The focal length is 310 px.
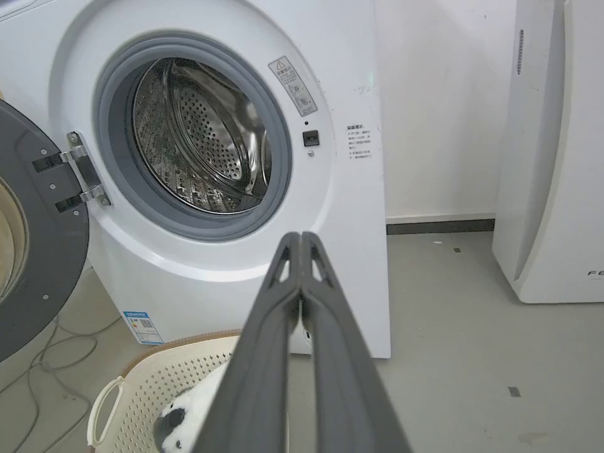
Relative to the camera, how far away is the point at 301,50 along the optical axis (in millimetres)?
374

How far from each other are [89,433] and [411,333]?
0.626 meters

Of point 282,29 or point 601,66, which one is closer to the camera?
point 282,29

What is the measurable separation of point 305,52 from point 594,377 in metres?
0.740

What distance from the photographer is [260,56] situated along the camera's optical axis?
40.3 cm

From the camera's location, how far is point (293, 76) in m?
0.408

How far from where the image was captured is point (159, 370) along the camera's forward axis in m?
0.593

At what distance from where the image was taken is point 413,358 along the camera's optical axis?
0.653 meters

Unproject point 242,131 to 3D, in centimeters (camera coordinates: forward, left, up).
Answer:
(84.5, 16.5, 26.4)

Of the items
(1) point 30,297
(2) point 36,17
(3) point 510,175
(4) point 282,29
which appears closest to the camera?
(4) point 282,29

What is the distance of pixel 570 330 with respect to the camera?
25.22 inches

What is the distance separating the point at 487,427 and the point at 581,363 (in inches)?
9.48

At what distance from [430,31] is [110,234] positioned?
86.1cm

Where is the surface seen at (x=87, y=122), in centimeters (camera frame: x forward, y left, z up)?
(50.1, 36.1, 17.6)

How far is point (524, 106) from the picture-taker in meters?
0.592

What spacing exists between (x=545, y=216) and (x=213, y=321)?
27.63 inches

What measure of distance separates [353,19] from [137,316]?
727mm

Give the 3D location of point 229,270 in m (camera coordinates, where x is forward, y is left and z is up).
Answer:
(0.600, 0.142, -0.086)

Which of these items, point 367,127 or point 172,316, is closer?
point 367,127

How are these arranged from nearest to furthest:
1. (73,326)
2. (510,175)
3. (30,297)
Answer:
1. (30,297)
2. (510,175)
3. (73,326)

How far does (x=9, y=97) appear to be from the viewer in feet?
1.580

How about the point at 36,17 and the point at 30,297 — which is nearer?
the point at 36,17

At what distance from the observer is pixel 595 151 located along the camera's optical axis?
0.503 m
